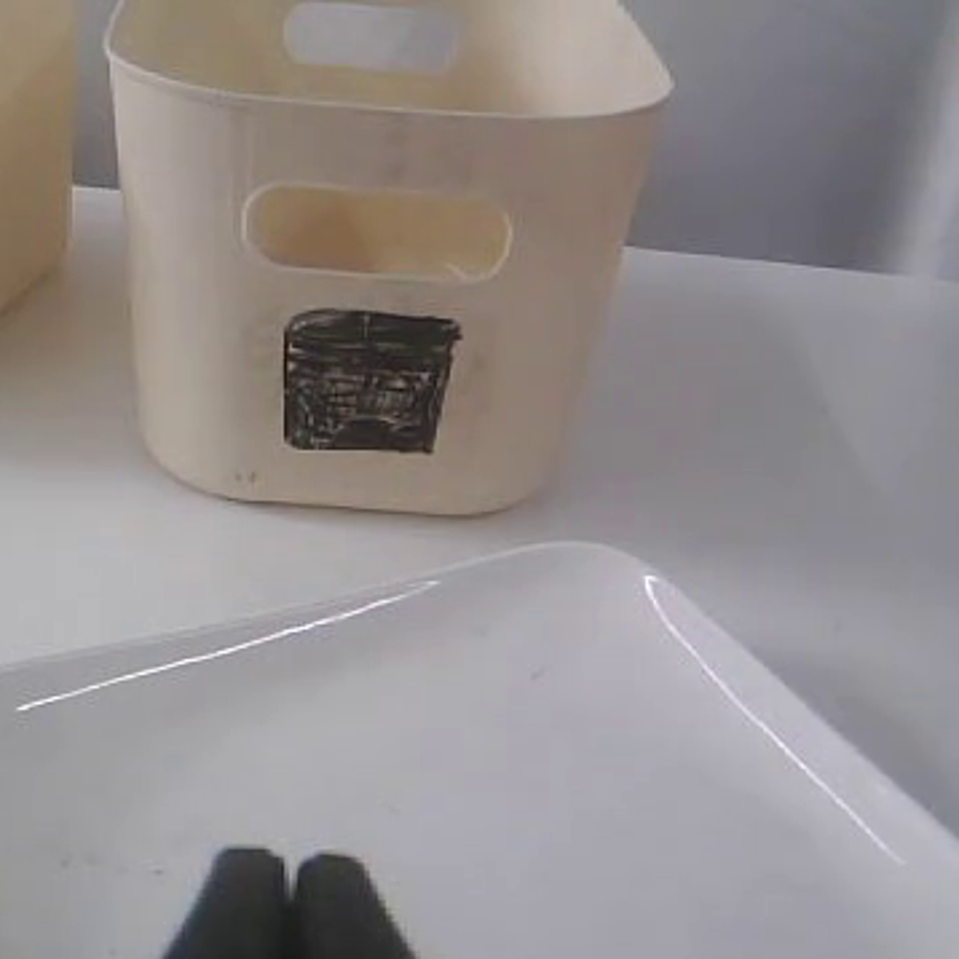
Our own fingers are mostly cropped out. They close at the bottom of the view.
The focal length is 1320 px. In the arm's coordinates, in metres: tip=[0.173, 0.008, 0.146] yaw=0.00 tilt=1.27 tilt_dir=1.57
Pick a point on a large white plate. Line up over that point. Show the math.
Large white plate: pixel (561, 727)
Where the gripper would land: below the picture
Gap right in the picture ≈ 0.083 m
Gap up in the picture ≈ 0.203 m
Picture right, in the arm's axes = (cos(yaw), sin(yaw)) = (cos(0.00), sin(0.00)) = (1.000, 0.000)
Picture up, in the arm's axes = (-sin(yaw), cos(yaw)) = (0.000, 1.000)
Move = gap right × picture right + gap up × picture up = 0.083 × (1.000, 0.000) + 0.203 × (0.000, 1.000) = (0.083, 0.203) m
Target = tip + move = (0.173, 0.008) + (0.083, 0.203) = (0.256, 0.211) m
Length of the move = √(0.083² + 0.203²) = 0.219 m
Lined up to begin with (within 0.02 m)? 0.219 ≥ 0.02, so no
